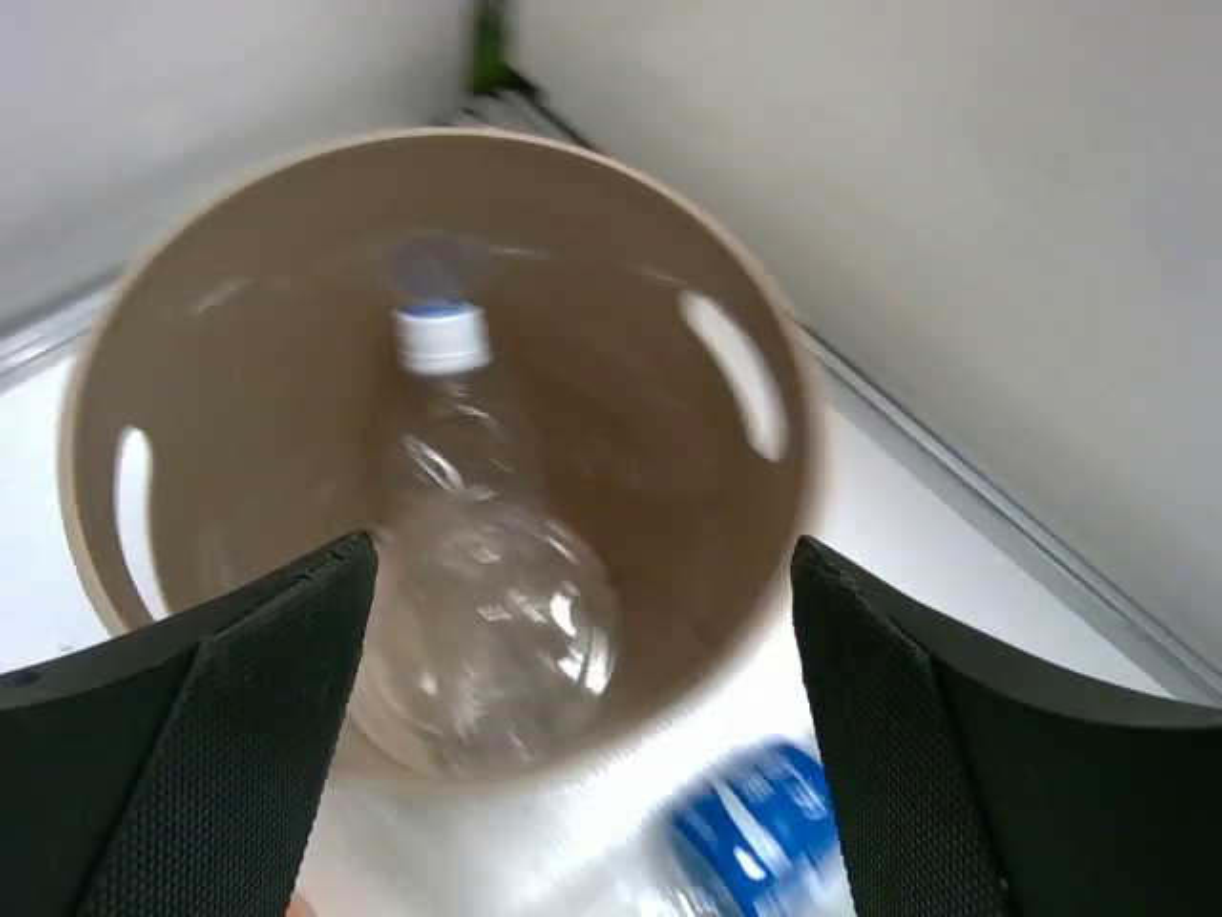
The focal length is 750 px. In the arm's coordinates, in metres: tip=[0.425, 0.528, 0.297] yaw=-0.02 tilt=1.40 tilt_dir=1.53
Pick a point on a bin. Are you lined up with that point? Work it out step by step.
Bin: at (239, 348)
Where the gripper would land if lowered straight down: (524, 757)
Error right in the image ≈ -0.102 m
Error up in the image ≈ 0.085 m
Image right, in the arm's axes = (cos(yaw), sin(yaw)) = (cos(-0.02), sin(-0.02)) = (1.000, -0.020)
Image up, in the arm's axes = (-sin(yaw), cos(yaw)) = (0.020, 1.000)
Move = error right * image right + error up * image up = -0.102 * (1.000, -0.020) + 0.085 * (0.020, 1.000) = (-0.100, 0.087) m
Target = tip + move = (0.425, 0.528) + (-0.100, 0.087) = (0.325, 0.615) m
Distance to move = sqrt((-0.100)^2 + 0.087^2) = 0.133 m
Lined up (within 0.02 m)? 0.133 >= 0.02, so no
